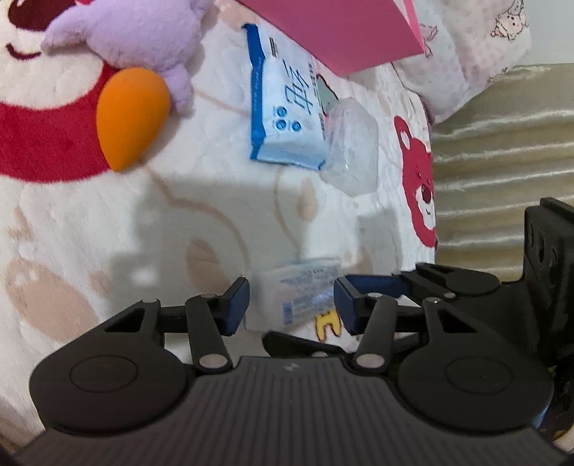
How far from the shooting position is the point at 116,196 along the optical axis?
11.6cm

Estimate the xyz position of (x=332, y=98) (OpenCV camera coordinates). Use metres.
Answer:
(0.043, -0.140, 0.258)

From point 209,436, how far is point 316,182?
0.21 m

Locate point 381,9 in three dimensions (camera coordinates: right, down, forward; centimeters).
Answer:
(7.4, -18.3, 15.5)

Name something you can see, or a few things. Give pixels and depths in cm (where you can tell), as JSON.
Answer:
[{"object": "small white tissue packet", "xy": [301, 292]}, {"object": "blue-and-white tissue pack", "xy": [287, 107], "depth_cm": 18.3}, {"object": "pillow", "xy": [466, 47], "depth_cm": 30.0}, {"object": "pink box", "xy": [341, 32], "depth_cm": 19.6}, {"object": "purple plush toy", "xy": [140, 39], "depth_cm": 9.2}, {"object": "orange sponge egg", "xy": [131, 117], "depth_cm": 10.3}]

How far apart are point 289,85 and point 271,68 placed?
20mm

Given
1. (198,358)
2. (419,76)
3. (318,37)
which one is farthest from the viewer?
(419,76)

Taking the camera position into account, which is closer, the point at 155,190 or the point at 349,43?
the point at 155,190

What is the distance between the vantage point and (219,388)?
5.2 cm

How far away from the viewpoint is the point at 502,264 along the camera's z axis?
2.180ft

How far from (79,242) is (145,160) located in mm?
58

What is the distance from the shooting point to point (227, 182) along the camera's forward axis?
16.5cm

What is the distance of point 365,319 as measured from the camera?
104 mm

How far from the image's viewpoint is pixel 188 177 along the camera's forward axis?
146 mm

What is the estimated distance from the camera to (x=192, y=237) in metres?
0.14

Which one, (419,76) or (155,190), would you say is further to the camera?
(419,76)

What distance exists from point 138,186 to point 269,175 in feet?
0.31

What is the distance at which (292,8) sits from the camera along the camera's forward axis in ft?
0.56
